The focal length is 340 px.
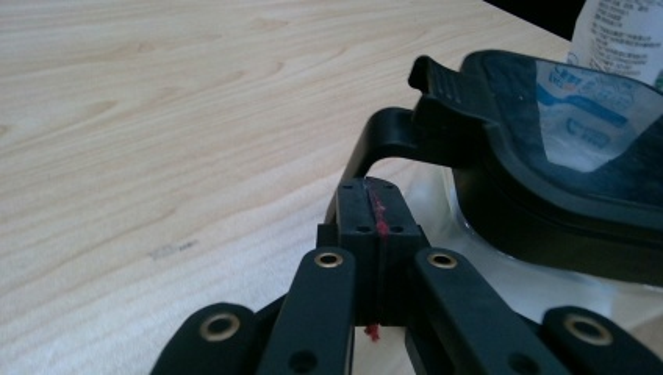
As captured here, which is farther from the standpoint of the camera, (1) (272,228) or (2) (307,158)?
(2) (307,158)

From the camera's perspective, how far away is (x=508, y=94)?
9.3cm

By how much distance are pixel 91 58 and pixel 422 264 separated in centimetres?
25.9

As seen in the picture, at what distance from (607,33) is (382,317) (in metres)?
0.222

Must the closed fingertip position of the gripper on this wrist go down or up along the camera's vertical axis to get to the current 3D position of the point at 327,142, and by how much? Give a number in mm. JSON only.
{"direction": "up", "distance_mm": 34}

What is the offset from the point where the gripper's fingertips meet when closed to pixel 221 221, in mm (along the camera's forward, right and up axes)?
(43, -60, -8)

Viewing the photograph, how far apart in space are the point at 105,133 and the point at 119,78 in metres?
0.054

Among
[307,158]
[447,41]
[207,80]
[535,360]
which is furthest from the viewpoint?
[447,41]

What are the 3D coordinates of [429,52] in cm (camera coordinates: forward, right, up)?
(31.3, 9.0, 12.6)

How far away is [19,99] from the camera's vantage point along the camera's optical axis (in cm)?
18.9

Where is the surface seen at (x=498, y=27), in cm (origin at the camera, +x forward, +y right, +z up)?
(39.0, 19.2, 18.6)

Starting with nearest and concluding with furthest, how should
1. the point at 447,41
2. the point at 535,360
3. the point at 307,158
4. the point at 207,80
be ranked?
the point at 535,360
the point at 307,158
the point at 207,80
the point at 447,41

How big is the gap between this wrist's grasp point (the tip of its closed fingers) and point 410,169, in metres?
0.095

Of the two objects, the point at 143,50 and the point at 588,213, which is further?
the point at 143,50

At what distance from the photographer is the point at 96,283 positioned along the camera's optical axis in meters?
0.129

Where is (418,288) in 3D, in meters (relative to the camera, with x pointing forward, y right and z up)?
(0.070, 0.018, -0.021)

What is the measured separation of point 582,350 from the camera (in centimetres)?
4.9

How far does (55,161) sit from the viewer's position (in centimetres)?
16.4

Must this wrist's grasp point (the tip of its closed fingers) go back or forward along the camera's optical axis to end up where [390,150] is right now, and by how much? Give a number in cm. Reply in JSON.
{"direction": "back", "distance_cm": 3.2}

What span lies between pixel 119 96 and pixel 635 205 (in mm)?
241

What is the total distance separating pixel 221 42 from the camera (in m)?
0.266

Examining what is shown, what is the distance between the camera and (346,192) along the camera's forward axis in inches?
3.87

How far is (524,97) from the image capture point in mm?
94

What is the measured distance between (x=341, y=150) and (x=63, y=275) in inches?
5.59

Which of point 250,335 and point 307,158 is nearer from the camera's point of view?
point 250,335

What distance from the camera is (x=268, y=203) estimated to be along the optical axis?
167 millimetres

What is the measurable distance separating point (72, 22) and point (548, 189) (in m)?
0.326
